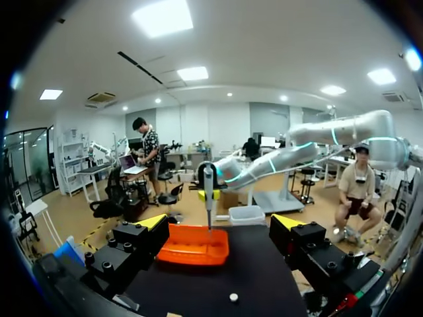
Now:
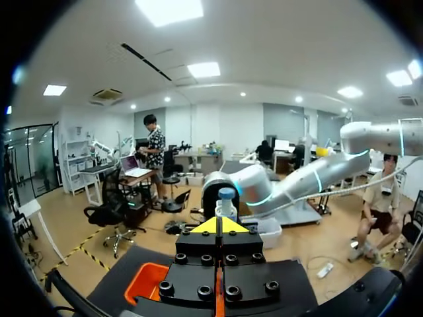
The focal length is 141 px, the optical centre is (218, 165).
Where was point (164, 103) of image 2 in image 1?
[154, 104]
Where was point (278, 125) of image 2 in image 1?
[265, 123]
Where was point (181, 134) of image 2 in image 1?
[171, 133]
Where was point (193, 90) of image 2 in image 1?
[183, 91]
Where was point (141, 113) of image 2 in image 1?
[132, 115]
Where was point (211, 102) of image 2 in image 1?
[199, 102]
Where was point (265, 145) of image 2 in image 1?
[251, 142]
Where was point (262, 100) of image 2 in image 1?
[248, 99]
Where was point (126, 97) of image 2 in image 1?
[119, 99]
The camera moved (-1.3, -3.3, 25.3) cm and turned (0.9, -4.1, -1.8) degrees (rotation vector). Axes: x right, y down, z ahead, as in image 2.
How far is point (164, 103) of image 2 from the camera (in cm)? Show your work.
Match in image 1: (154, 104)
Lens distortion: too large to triangulate
Depth by eye ≈ 438.3 cm
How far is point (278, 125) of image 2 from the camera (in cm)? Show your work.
Match in image 1: (265, 123)
Lens distortion: too large to triangulate
Depth by eye ≈ 470.3 cm
